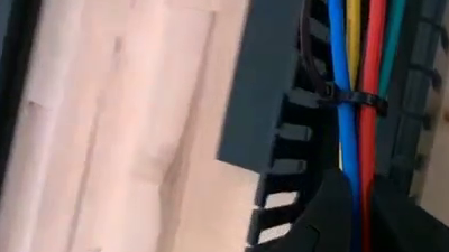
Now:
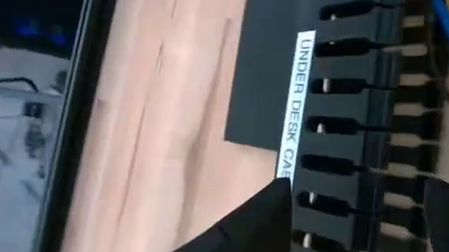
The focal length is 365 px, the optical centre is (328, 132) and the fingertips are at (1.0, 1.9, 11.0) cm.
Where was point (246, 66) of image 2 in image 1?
[246, 77]
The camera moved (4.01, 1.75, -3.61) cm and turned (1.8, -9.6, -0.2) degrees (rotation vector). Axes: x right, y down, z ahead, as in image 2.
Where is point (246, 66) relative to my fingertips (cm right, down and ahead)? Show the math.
Match in image 1: (246, 77)
Lens distortion: small
Without the rotation = (246, 77) rotated by (-1.8, 9.6, 0.2) degrees = (309, 90)
Shift in x = 309 - 246 = 63 px
Pixels from centre = 309 - 328 = -19 px
Depth = (focal length * move right - pixels from centre * move ahead) / shift = (365 * 4.01 - (-19) * (-3.61)) / 63 = (1463.65 - 68.59) / 63 = 1395.06 / 63 = 22.1 cm
Right of the camera = (x - centre x) * depth / focal length = (246 - 328) * 22.1 / 365 = -5.0 cm
Down from the camera = (y - centre y) * depth / focal length = (66 - 132) * 22.1 / 365 = -4.0 cm
Offset = (right, down, depth) - fingertips = (-5.0, -4.0, 22.1) - (1.0, 1.9, 11.0) = (-6.0, -5.9, 11.1) cm
Between the fingers? no
